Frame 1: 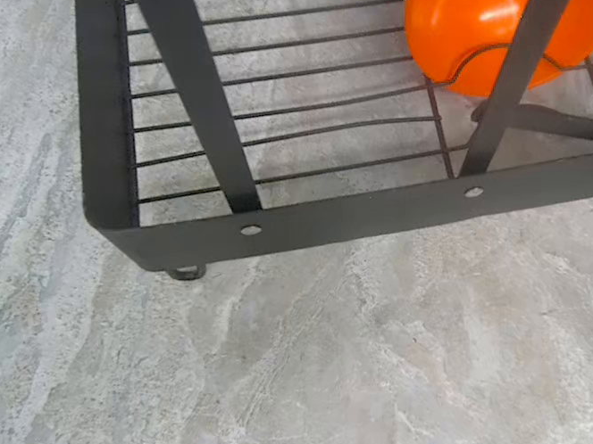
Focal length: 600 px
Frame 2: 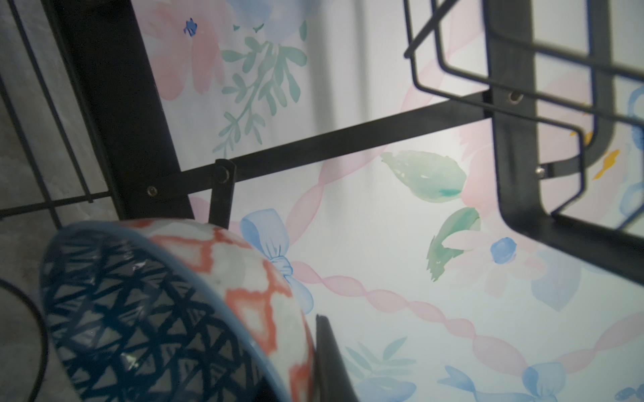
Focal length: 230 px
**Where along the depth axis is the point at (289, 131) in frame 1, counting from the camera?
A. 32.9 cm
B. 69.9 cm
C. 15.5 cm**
A

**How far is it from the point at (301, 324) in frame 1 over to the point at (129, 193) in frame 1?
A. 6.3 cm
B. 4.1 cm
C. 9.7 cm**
C

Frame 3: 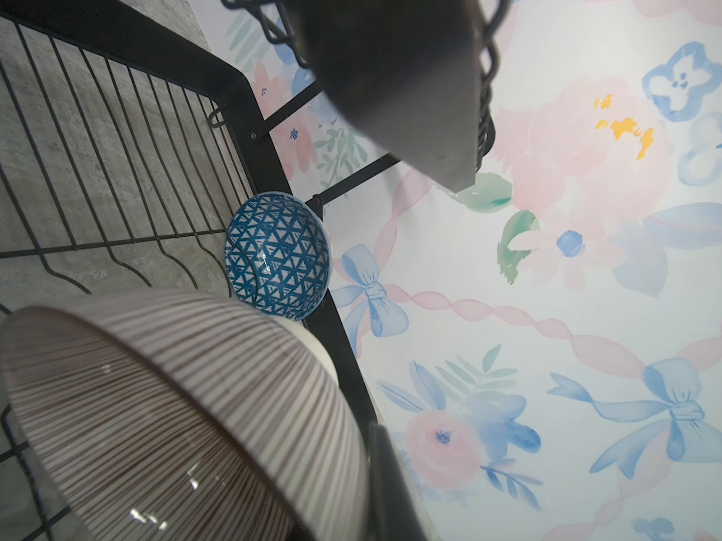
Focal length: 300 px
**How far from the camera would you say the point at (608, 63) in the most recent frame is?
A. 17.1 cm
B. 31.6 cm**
B

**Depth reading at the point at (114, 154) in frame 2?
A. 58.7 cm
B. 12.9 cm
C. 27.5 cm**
B

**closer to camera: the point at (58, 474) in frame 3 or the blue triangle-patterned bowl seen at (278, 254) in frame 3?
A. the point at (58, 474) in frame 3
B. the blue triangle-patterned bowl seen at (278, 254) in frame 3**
A

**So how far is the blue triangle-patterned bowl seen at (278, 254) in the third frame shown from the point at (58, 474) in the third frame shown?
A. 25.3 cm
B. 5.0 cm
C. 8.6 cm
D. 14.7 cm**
A

